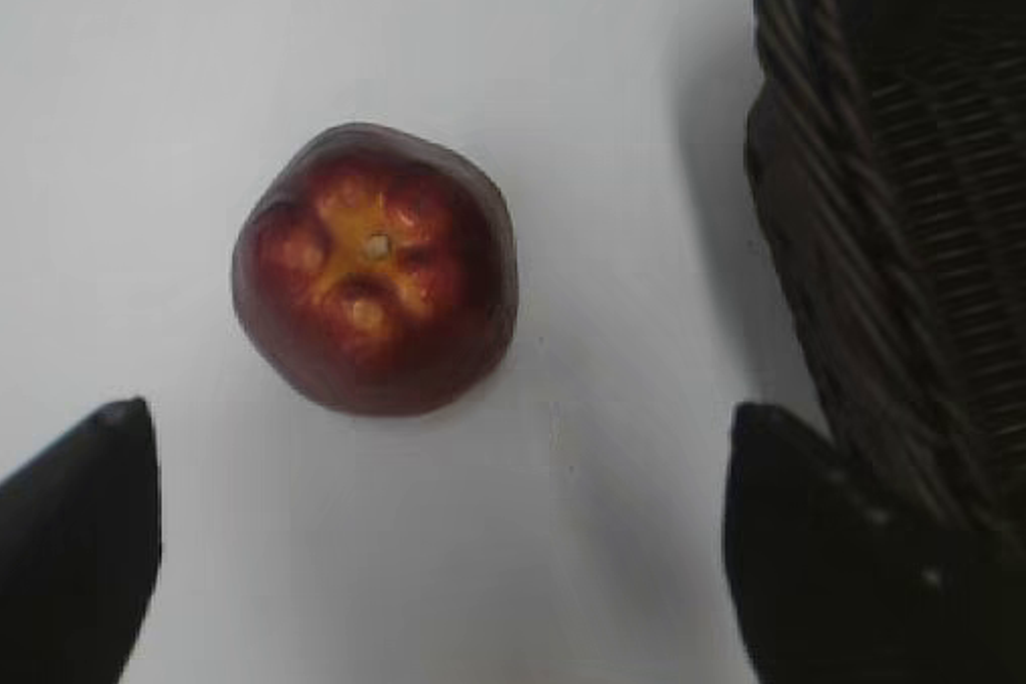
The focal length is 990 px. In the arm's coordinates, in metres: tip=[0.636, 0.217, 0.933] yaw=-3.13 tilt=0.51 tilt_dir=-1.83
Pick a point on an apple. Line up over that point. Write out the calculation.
Apple: pixel (374, 271)
Spot straight below the gripper: (359, 397)
Error right in the picture ~ 0.002 m
Error up in the picture ~ 0.029 m
Picture right, in the arm's axes = (cos(yaw), sin(yaw)) = (cos(-3.13), sin(-3.13)) = (-1.000, -0.012)
Picture up, in the arm's axes = (-sin(yaw), cos(yaw)) = (0.012, -1.000)
Move = error right * picture right + error up * picture up = 0.002 * (-1.000, -0.012) + 0.029 * (0.012, -1.000) = (-0.002, -0.029) m
Target = tip + move = (0.636, 0.217) + (-0.002, -0.029) = (0.634, 0.188) m
Length of the move = sqrt((-0.002)**2 + (-0.029)**2) = 0.029 m
Lined up before moving (within 0.02 m)? 0.029 >= 0.02, so no
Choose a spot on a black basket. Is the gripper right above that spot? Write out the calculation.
Black basket: pixel (905, 160)
Spot straight below the gripper: (359, 397)
Error right in the picture ~ 0.179 m
Error up in the picture ~ 0.072 m
Picture right, in the arm's axes = (cos(yaw), sin(yaw)) = (cos(-3.13), sin(-3.13)) = (-1.000, -0.012)
Picture up, in the arm's axes = (-sin(yaw), cos(yaw)) = (0.012, -1.000)
Move = error right * picture right + error up * picture up = 0.179 * (-1.000, -0.012) + 0.072 * (0.012, -1.000) = (-0.178, -0.074) m
Target = tip + move = (0.636, 0.217) + (-0.178, -0.074) = (0.458, 0.143) m
Length of the move = sqrt((-0.178)**2 + (-0.074)**2) = 0.193 m
Lined up (within 0.02 m)? 0.193 >= 0.02, so no
